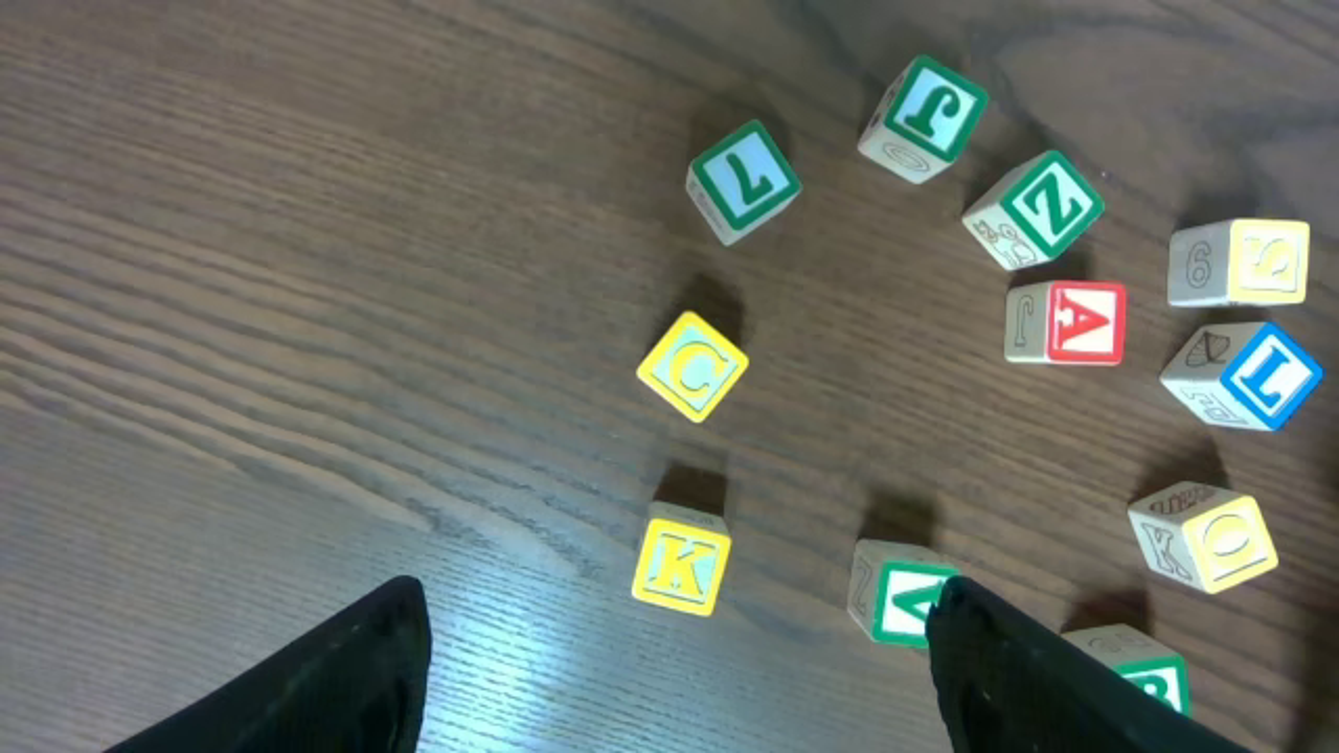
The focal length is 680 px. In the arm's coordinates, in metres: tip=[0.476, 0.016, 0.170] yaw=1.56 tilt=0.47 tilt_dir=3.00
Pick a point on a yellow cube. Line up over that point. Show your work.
Yellow cube: pixel (695, 364)
Spot straight below the gripper: (645, 465)
Offset right in the picture ≈ 0.018 m
Offset up in the picture ≈ 0.039 m
Picture right, in the arm's axes = (cos(yaw), sin(yaw)) = (cos(1.56), sin(1.56)) = (0.011, 1.000)
Picture up, in the arm's axes = (-sin(yaw), cos(yaw)) = (-1.000, 0.011)
Move = offset right * picture right + offset up * picture up = 0.018 * (0.011, 1.000) + 0.039 * (-1.000, 0.011) = (-0.039, 0.018) m
Goal = tip + move = (0.476, 0.016) + (-0.039, 0.018) = (0.437, 0.034) m
Length of the move = sqrt((-0.039)^2 + 0.018^2) = 0.043 m
Lined up to begin with (within 0.02 m)? 0.043 >= 0.02, so no
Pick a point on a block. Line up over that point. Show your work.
Block: pixel (1243, 375)
Spot straight below the gripper: (645, 465)
Offset right in the picture ≈ 0.221 m
Offset up in the picture ≈ 0.037 m
Picture right, in the arm's axes = (cos(yaw), sin(yaw)) = (cos(1.56), sin(1.56)) = (0.011, 1.000)
Picture up, in the arm's axes = (-sin(yaw), cos(yaw)) = (-1.000, 0.011)
Move = offset right * picture right + offset up * picture up = 0.221 * (0.011, 1.000) + 0.037 * (-1.000, 0.011) = (-0.035, 0.221) m
Goal = tip + move = (0.476, 0.016) + (-0.035, 0.221) = (0.441, 0.237) m
Length of the move = sqrt((-0.035)^2 + 0.221^2) = 0.224 m
Lined up to begin with (within 0.02 m)? 0.224 >= 0.02, so no
